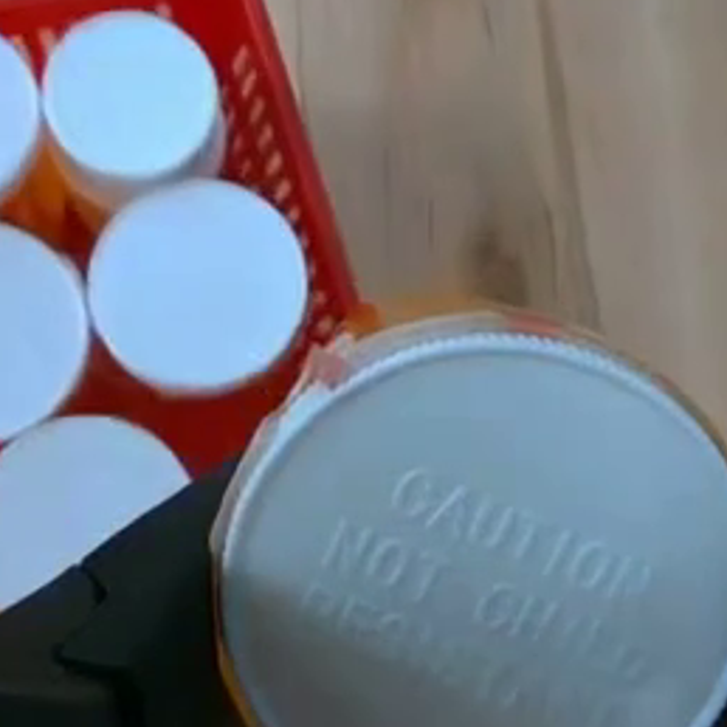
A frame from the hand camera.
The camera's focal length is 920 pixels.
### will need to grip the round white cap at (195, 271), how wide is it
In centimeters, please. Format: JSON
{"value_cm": 4.4}

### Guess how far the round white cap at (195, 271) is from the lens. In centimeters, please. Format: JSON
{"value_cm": 18.9}

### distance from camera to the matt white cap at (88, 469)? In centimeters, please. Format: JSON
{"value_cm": 18.2}

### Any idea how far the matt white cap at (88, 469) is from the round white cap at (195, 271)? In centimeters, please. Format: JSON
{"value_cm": 4.5}

